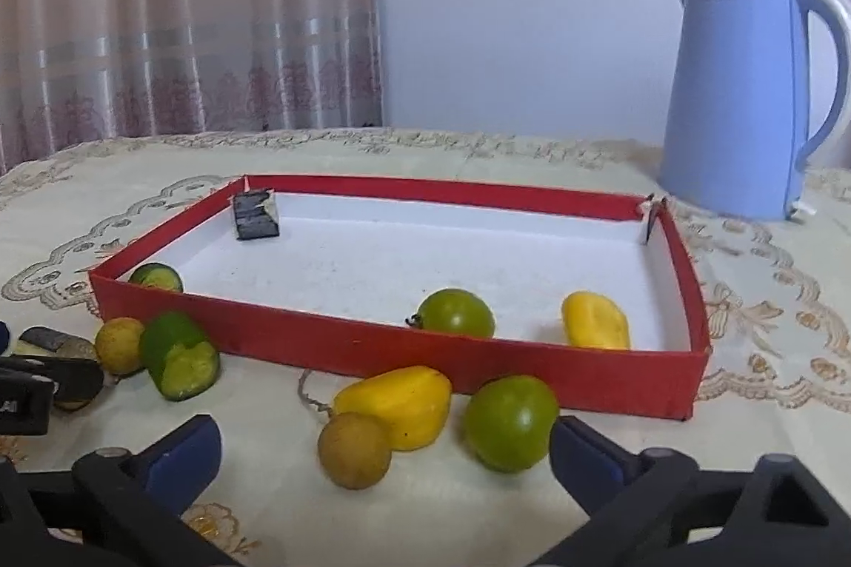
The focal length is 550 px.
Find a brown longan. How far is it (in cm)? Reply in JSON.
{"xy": [354, 450], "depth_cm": 18.0}
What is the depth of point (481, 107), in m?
1.287
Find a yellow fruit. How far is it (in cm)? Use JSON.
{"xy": [402, 406], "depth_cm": 19.8}
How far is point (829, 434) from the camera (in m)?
0.184
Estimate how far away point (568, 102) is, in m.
1.166
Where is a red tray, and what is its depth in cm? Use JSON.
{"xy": [372, 345], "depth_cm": 23.0}
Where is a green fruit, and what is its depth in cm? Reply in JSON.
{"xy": [512, 421], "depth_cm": 18.2}
